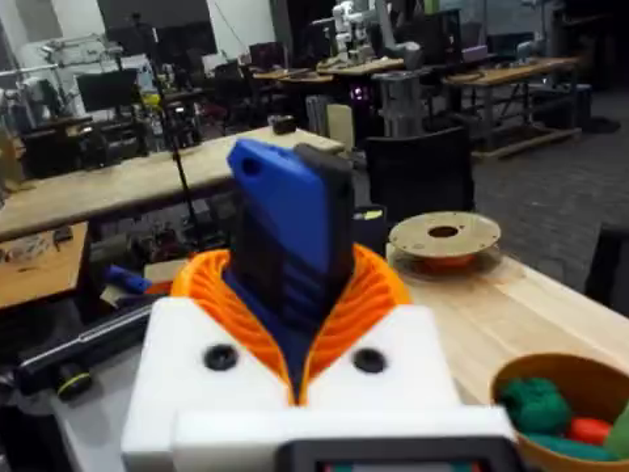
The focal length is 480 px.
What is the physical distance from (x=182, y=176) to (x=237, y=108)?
328.9 cm

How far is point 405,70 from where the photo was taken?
398.5cm

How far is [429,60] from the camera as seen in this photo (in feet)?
13.88

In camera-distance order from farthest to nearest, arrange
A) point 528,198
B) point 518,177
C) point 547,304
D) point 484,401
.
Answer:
point 518,177 → point 528,198 → point 547,304 → point 484,401

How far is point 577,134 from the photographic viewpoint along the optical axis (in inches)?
169.09

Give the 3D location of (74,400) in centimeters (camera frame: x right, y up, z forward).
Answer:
(-13.1, -9.0, 25.4)

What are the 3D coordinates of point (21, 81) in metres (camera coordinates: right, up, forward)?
(-2.580, 1.359, 4.039)

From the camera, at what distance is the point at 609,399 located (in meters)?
0.48

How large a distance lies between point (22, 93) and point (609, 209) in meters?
4.45

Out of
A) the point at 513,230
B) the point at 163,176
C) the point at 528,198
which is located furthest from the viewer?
the point at 528,198

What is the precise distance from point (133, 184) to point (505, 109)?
3808 millimetres

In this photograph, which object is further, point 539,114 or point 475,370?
point 539,114

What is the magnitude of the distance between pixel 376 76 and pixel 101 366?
3.85m

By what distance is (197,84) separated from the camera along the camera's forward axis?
5049 millimetres

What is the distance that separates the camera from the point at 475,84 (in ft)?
12.36

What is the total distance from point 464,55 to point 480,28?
656 mm

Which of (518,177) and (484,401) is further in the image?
(518,177)

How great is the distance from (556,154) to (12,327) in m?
3.99

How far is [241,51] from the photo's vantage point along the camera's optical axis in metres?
5.77

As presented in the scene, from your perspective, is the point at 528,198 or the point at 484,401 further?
the point at 528,198

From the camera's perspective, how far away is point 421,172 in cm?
172.8

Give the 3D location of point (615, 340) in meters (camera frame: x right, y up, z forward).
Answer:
(0.419, -0.146, 0.700)

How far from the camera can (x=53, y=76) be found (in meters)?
4.41
